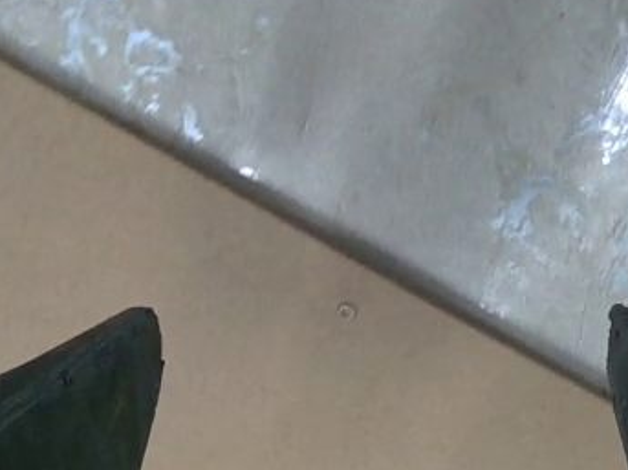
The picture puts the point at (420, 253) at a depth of 20 cm.
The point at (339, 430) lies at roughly 22 cm from the camera.
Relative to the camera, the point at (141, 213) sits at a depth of 20 cm.
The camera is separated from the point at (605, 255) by 19 cm.
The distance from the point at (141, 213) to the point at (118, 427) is 8 cm.
